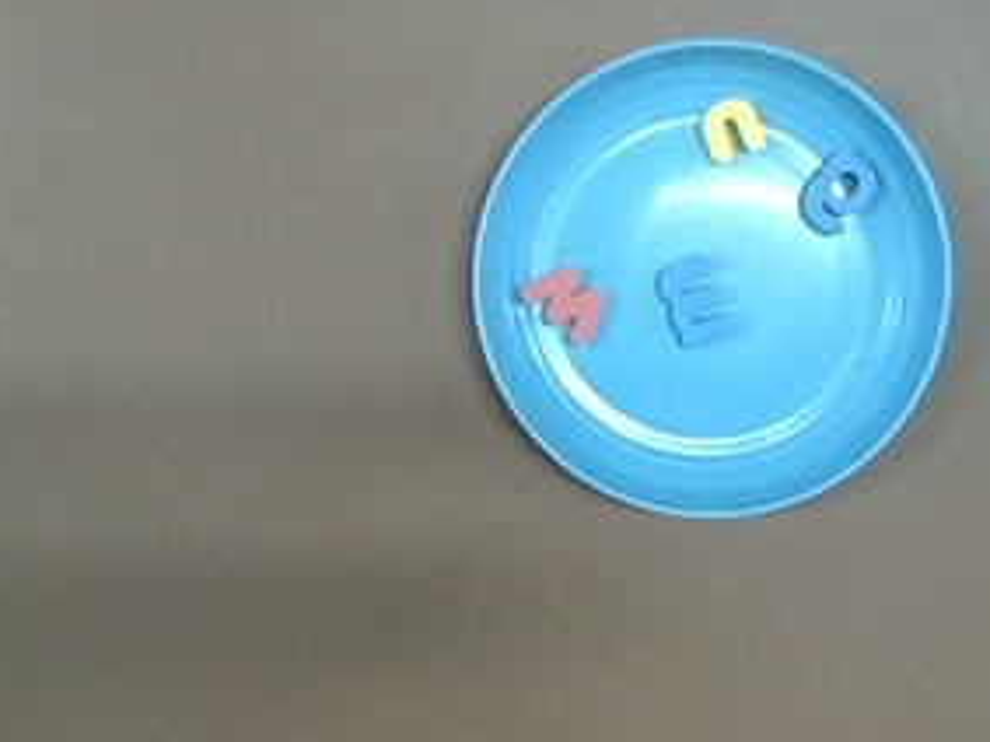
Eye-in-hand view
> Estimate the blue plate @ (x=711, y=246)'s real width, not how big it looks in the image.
7.8 inches
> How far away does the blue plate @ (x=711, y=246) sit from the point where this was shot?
22.8 inches
